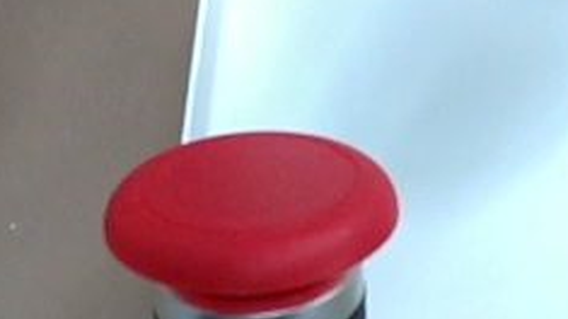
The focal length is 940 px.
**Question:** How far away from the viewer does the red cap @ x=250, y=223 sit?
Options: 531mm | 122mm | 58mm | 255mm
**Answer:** 122mm

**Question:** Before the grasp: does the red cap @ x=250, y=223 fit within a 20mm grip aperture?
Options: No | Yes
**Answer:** No

